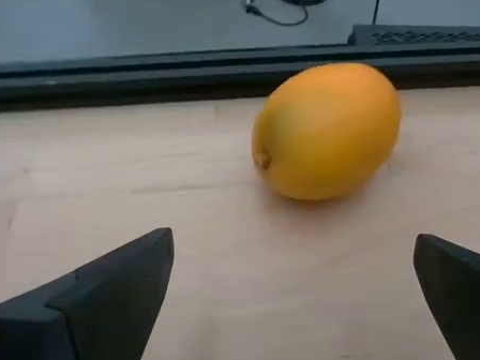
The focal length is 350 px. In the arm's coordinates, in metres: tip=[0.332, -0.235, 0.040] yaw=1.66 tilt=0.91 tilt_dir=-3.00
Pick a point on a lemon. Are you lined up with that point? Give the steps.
Lemon: pixel (328, 130)
Going straight down, the gripper lands at: (297, 289)
Error right in the image ≈ 0.015 m
Error up in the image ≈ 0.053 m
Image right, in the arm's axes = (cos(yaw), sin(yaw)) = (cos(1.66), sin(1.66)) = (-0.089, 0.996)
Image up, in the arm's axes = (-sin(yaw), cos(yaw)) = (-0.996, -0.089)
Move = error right × image right + error up × image up = 0.015 × (-0.089, 0.996) + 0.053 × (-0.996, -0.089) = (-0.054, 0.010) m
Goal = tip + move = (0.332, -0.235) + (-0.054, 0.010) = (0.278, -0.225) m
Distance to move = √((-0.054)² + 0.010²) = 0.055 m
Lined up (within 0.02 m)? 0.055 ≥ 0.02, so no
